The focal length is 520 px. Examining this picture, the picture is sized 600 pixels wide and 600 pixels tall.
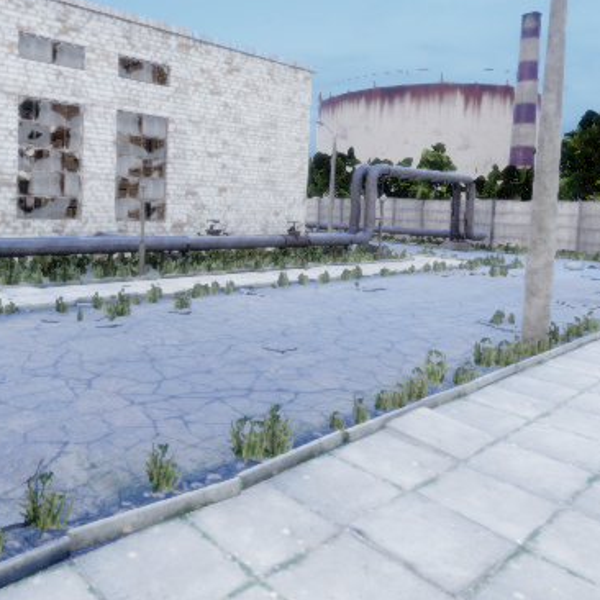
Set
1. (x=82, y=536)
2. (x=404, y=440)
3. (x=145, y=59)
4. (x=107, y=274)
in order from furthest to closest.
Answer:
(x=145, y=59) > (x=107, y=274) > (x=404, y=440) > (x=82, y=536)

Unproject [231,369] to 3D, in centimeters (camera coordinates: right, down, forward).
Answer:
(-118, 111, 880)

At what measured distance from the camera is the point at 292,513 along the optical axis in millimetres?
4976

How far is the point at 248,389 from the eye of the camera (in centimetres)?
797

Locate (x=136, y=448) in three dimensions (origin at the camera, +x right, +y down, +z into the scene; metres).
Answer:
(-1.83, 1.62, 5.82)

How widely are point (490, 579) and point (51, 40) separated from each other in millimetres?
23227

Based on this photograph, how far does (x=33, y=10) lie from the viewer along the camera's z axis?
18838 mm

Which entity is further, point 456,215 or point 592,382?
point 456,215

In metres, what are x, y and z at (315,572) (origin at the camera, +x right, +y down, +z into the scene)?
(0.07, 2.00, 4.26)

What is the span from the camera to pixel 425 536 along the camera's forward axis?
4842 millimetres

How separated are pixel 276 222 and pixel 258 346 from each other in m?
21.6

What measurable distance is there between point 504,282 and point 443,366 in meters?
14.7

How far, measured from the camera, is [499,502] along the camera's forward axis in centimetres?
560

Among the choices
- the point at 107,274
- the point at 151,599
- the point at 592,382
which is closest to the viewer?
the point at 151,599

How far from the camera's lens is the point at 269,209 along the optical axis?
1204 inches

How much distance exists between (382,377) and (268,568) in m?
5.11

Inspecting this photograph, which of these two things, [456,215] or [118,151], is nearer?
[118,151]

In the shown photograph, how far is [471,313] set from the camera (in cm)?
1524

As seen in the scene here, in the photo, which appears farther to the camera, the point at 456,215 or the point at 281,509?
the point at 456,215

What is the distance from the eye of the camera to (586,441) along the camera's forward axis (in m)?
7.25

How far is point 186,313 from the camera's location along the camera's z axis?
12.6 m

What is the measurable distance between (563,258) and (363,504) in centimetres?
3577

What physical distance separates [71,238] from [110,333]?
9893 mm
